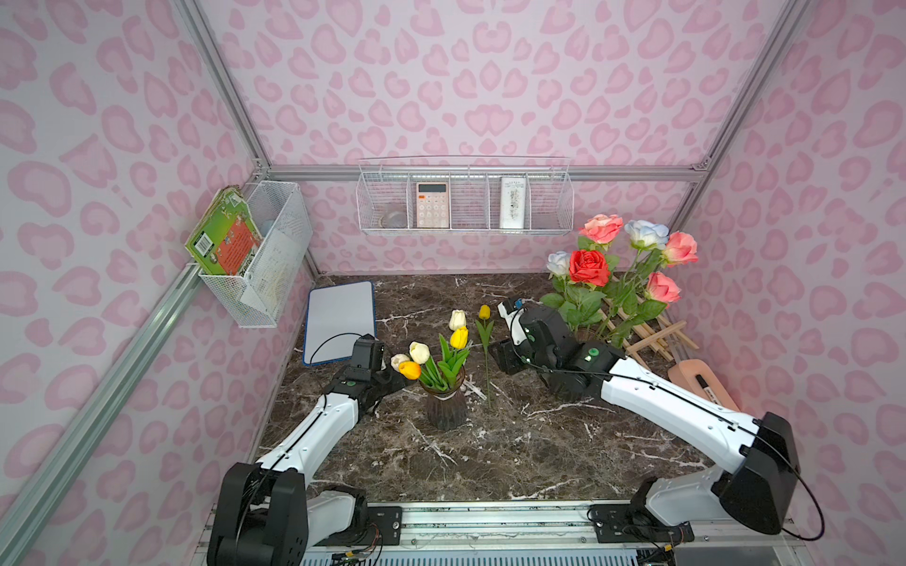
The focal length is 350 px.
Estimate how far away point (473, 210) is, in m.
1.048
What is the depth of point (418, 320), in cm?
110.4
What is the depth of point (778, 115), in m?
0.774
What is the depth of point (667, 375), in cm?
95.4
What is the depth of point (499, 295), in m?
1.170
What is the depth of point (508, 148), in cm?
94.9
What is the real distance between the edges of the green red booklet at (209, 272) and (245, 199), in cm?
17.9
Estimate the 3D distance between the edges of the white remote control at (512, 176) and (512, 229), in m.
0.140
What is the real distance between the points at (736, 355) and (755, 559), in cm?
44.4
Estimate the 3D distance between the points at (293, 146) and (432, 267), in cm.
55.0
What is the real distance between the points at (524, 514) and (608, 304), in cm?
49.1
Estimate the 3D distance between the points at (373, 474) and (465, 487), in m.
0.216
